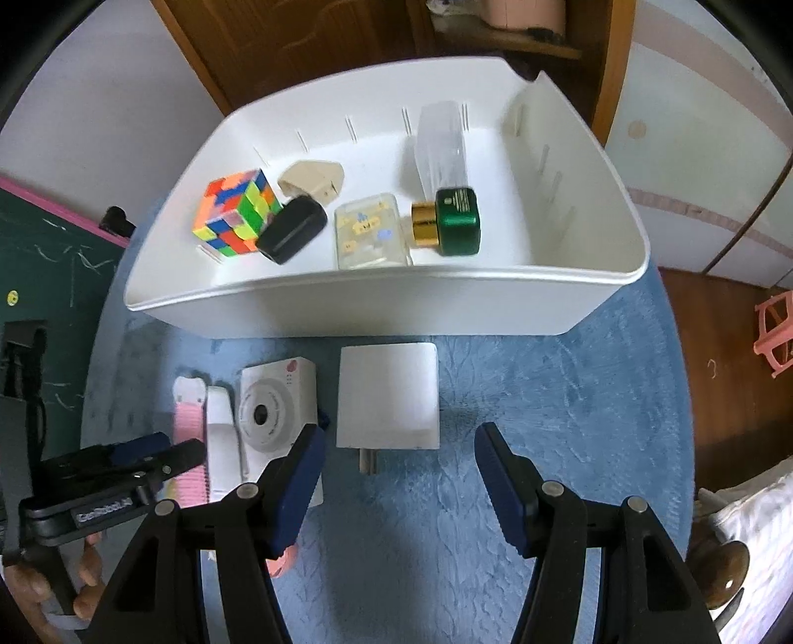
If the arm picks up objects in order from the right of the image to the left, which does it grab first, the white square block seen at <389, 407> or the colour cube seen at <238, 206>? The white square block
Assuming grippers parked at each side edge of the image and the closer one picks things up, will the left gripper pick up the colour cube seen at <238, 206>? Yes
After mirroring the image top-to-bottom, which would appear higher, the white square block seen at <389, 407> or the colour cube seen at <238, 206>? The white square block
